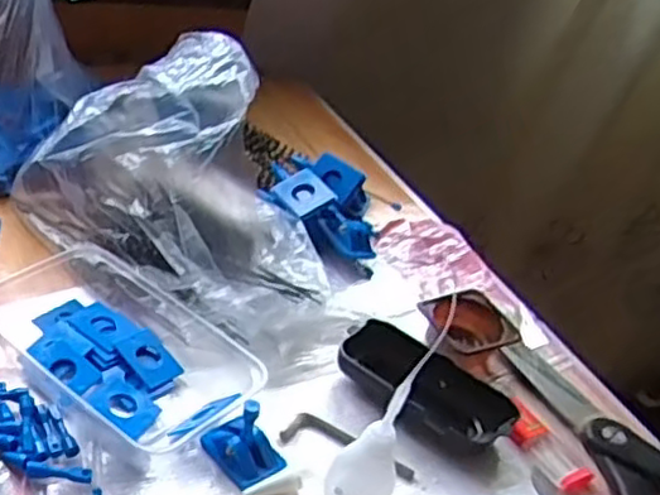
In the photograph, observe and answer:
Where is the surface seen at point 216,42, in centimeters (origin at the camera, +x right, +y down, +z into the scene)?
(-8.3, -14.3, 57.9)

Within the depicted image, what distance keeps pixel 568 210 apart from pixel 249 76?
0.889m

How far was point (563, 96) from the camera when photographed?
3.995 feet

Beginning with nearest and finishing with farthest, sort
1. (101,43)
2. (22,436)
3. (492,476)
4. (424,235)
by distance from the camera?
(22,436) < (492,476) < (424,235) < (101,43)

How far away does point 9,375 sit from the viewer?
469 millimetres

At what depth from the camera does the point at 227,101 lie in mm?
552

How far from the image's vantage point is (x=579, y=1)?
3.749 ft

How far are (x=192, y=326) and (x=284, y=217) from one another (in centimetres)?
13.1

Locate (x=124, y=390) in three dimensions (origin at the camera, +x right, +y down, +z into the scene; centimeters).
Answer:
(-12.6, 8.8, 47.3)

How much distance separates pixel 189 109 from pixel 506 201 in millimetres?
853

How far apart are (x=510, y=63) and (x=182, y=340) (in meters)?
0.853

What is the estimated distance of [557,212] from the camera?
1.341 m

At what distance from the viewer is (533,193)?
4.319ft

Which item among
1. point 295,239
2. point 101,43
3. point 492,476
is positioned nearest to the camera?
point 492,476

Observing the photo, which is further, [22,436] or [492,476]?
[492,476]

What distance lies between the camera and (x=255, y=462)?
18.07 inches

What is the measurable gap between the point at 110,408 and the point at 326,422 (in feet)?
0.447

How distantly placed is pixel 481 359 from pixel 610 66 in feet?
2.277

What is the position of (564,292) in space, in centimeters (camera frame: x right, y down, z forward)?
(38.6, 8.8, 156.2)

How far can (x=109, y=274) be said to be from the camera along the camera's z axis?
542 mm

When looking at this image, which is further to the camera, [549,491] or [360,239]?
[360,239]

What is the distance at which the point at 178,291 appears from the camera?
536 mm
